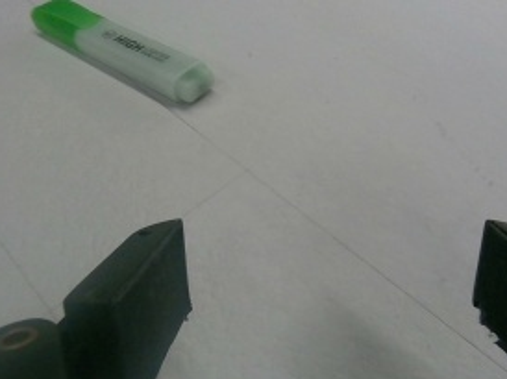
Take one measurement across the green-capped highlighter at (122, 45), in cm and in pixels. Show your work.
Real span ≈ 2.2 cm
Edges: (112, 67), (130, 31)
Apparent span = sqrt((130 - 112)^2 + (67 - 31)^2) = 40 px
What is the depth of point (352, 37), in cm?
24.1
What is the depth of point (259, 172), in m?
0.178
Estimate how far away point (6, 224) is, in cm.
15.9
